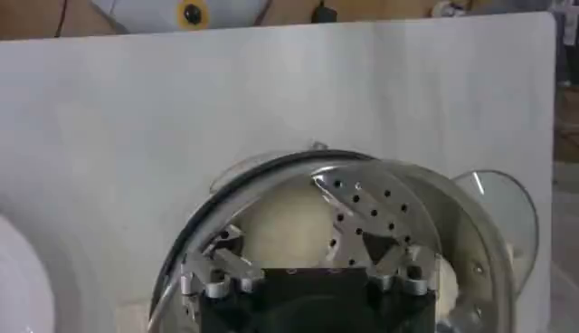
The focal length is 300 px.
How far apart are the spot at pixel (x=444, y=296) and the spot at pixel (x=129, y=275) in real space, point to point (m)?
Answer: Just about 0.354 m.
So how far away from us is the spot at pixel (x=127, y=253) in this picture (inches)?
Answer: I'd estimate 14.2 in.
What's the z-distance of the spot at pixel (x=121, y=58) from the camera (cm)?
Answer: Roughly 33.9 cm.
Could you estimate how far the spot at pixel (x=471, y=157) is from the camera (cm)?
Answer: 49.6 cm, roughly.
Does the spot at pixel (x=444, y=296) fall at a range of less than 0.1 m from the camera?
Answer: No.
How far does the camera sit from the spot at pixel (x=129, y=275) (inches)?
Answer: Looks like 14.3 in.
